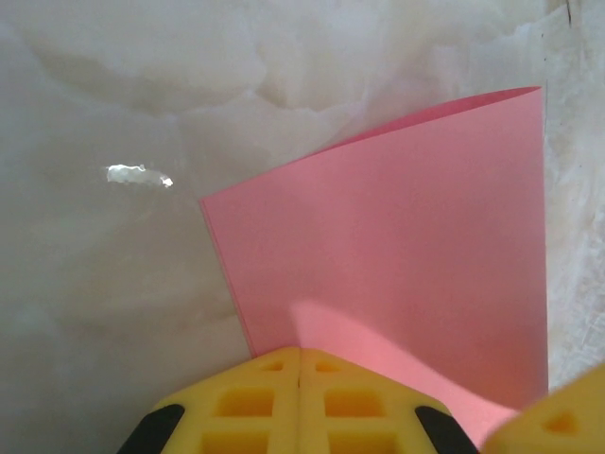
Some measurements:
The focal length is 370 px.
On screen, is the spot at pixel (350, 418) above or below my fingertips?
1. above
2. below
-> 2.
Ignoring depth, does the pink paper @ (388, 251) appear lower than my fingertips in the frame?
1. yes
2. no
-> 2.
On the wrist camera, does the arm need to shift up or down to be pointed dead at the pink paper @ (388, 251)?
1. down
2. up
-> 2.
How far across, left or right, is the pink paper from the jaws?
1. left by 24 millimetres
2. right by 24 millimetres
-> 2.
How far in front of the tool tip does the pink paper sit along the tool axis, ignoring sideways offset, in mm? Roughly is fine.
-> 20 millimetres
